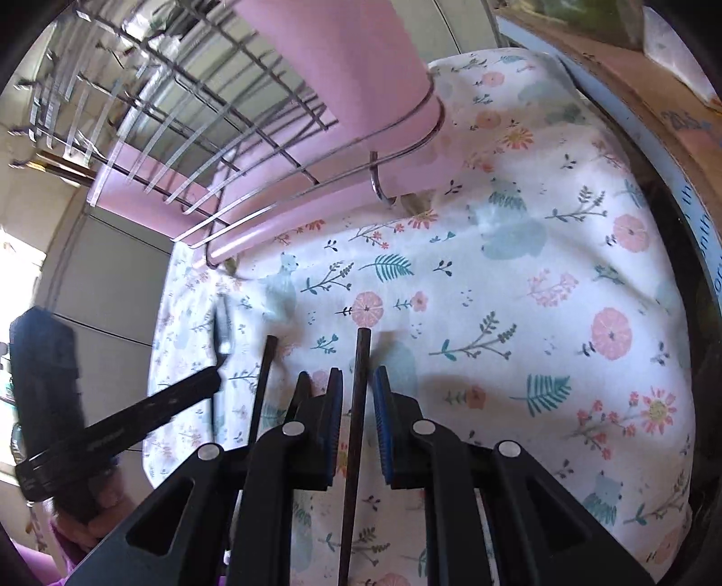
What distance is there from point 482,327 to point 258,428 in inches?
6.27

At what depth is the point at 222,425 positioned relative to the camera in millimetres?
198

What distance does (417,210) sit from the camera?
167 mm

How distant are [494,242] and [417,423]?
10.3 centimetres

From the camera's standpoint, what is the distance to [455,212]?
0.155 metres

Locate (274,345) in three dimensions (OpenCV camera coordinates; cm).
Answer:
(-6.1, 2.7, 19.0)

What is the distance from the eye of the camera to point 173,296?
313mm

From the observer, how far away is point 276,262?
216 millimetres

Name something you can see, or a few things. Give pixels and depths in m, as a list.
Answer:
- dark chopstick (361, 361): 0.147 m

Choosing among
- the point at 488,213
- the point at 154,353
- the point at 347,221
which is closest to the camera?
the point at 488,213

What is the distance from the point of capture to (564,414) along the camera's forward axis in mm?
91

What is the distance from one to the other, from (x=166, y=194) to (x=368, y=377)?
206 mm

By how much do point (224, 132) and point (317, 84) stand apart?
3.239 feet

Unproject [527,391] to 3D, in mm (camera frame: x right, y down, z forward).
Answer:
(76, 38, 105)

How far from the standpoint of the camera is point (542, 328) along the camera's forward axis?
0.109 m

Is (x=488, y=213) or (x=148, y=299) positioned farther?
(x=148, y=299)

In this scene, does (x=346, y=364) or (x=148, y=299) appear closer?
(x=346, y=364)

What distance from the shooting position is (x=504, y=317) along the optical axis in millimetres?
122
